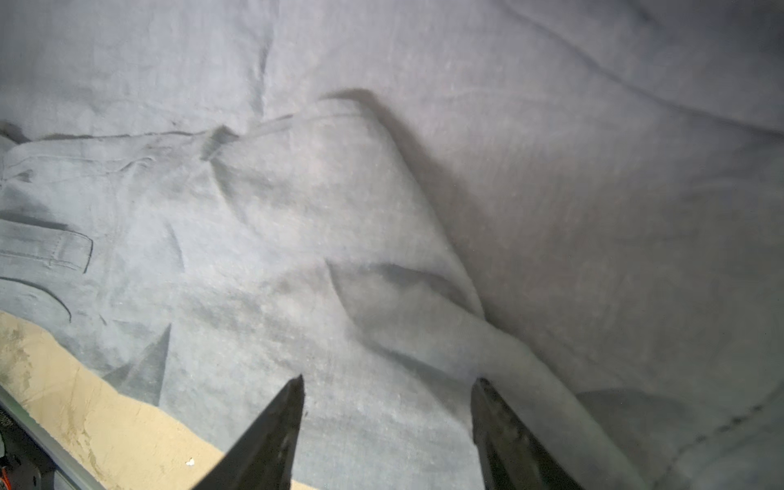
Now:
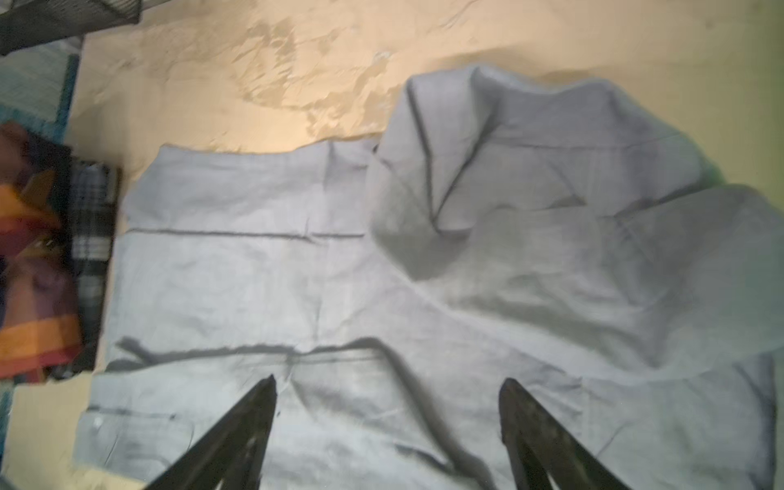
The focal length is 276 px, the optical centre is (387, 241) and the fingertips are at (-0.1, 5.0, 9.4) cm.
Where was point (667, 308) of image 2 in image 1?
out of view
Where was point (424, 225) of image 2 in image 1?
out of view
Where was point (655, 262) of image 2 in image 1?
out of view
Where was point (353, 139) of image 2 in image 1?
out of view
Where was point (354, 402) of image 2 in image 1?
[314, 192]
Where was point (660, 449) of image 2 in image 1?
out of view
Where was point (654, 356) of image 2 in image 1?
out of view
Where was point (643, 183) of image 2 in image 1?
out of view
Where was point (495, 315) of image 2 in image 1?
out of view
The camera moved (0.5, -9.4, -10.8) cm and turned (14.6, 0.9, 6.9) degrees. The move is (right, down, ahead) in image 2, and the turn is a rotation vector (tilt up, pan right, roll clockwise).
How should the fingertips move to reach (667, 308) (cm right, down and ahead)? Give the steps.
Same point in image 1: out of view, so can't triangulate
Depth by eye ≈ 14.5 cm
Right of the camera ≈ 14.8 cm
Down from the camera ≈ 3.3 cm
From the fingertips = (right, down, depth) - fingertips = (14.8, 3.3, 14.5) - (-0.1, 5.0, 9.4) = (14.9, -1.7, 5.1) cm
Between the fingers? no
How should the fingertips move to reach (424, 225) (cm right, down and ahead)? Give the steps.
Same point in image 1: out of view, so can't triangulate
Depth by eye ≈ 21.9 cm
Right of the camera = (x - centre x) * depth / focal length = (424 - 387) * 21.9 / 276 = 2.9 cm
Down from the camera = (y - centre y) * depth / focal length = (225 - 241) * 21.9 / 276 = -1.3 cm
From the fingertips = (right, down, depth) - fingertips = (2.9, -1.3, 21.9) - (-0.1, 5.0, 9.4) = (3.0, -6.3, 12.5) cm
Between the fingers? no
